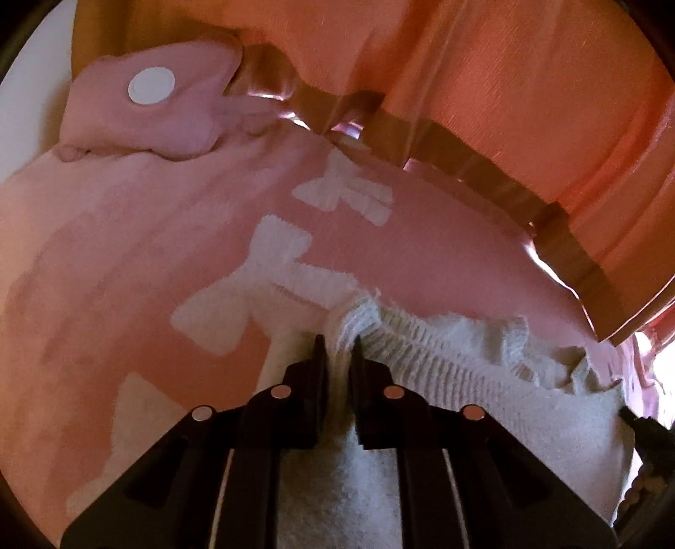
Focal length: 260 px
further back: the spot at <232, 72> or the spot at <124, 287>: The spot at <232, 72>
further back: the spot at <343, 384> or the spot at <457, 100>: The spot at <457, 100>
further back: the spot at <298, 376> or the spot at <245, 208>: The spot at <245, 208>
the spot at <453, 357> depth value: 15.2 cm
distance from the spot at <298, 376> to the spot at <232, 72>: 28.1 cm
